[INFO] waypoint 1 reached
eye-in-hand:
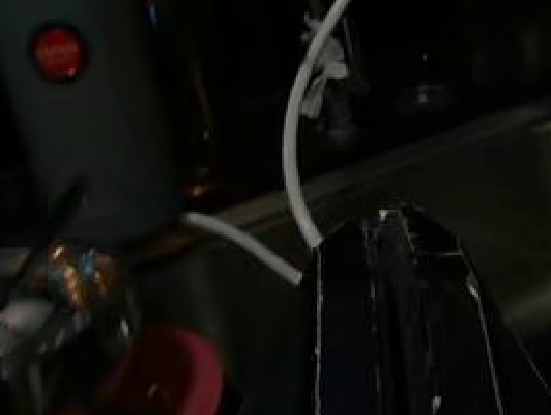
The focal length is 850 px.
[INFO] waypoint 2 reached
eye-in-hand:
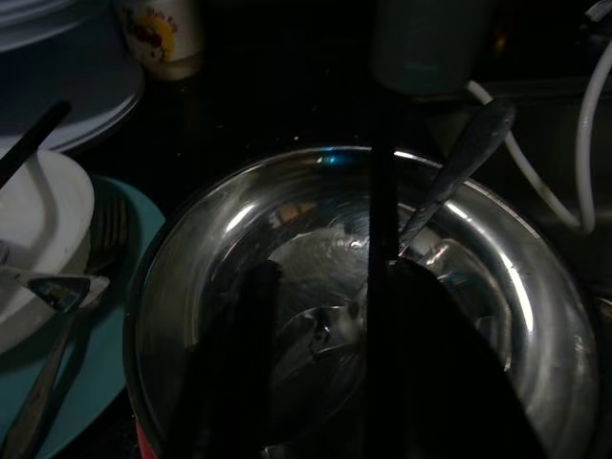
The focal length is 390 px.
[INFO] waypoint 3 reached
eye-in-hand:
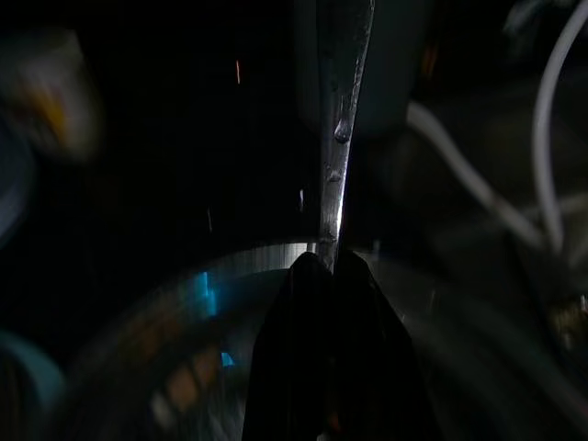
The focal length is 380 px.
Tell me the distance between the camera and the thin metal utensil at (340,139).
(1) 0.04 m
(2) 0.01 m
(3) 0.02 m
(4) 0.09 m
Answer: 4
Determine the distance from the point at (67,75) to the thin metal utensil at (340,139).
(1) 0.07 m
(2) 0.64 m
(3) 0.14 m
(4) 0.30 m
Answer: 4
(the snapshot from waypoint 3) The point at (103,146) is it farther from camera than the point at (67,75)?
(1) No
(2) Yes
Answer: 2
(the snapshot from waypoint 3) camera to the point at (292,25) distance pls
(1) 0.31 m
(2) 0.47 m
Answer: 1
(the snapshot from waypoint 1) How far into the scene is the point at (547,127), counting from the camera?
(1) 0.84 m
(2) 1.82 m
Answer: 1
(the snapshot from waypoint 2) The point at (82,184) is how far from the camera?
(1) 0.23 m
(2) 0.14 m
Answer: 1
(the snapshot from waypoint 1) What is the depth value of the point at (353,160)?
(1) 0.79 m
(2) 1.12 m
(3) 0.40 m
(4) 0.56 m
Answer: 1
